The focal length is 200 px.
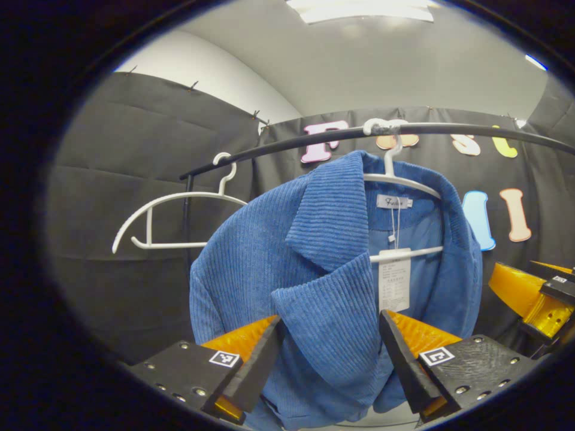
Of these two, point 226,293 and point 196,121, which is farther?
point 196,121

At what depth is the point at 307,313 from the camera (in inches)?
4.82

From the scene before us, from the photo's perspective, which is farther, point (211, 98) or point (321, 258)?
point (211, 98)

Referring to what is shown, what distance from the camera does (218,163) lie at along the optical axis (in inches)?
14.10

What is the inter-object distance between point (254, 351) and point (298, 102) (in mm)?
3094

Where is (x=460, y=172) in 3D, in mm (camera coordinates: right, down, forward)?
(855, -262, 646)

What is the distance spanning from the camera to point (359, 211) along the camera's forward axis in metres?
0.133

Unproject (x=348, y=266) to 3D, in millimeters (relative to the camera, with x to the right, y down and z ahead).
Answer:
(42, 41, 126)

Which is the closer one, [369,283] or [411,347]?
[411,347]

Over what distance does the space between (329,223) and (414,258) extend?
156 mm

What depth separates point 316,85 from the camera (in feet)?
6.610

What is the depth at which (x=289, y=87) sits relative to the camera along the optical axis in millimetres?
2127

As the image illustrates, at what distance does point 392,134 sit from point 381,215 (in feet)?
0.414

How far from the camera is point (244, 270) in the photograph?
0.491 ft

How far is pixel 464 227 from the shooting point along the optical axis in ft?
0.560

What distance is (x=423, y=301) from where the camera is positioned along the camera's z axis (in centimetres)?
20.3

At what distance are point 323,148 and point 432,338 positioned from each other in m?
1.097

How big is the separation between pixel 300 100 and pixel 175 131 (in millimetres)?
2223

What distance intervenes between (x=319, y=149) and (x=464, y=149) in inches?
33.94

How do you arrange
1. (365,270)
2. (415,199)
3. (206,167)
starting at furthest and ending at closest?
(206,167)
(415,199)
(365,270)

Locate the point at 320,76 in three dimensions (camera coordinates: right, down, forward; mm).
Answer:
(303, -2030, 1829)

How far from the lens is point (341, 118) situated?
3.497 feet

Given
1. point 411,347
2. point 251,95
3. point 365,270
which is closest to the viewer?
point 411,347
